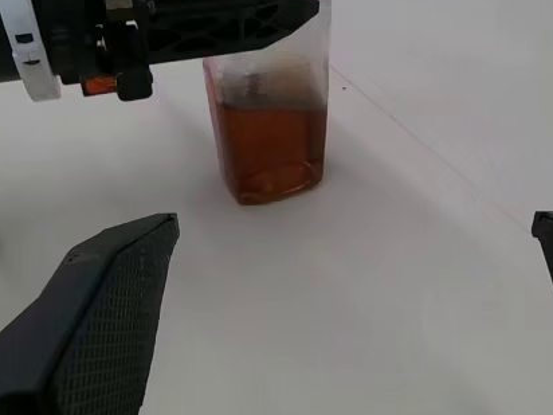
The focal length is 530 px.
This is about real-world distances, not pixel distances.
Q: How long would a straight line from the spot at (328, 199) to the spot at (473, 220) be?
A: ~81 millimetres
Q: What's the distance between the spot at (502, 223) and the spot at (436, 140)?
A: ~77 millimetres
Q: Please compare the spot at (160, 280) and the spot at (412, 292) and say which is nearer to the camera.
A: the spot at (160, 280)
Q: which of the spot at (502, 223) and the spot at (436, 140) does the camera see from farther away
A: the spot at (436, 140)
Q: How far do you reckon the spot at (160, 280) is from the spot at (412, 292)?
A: ~186 millimetres
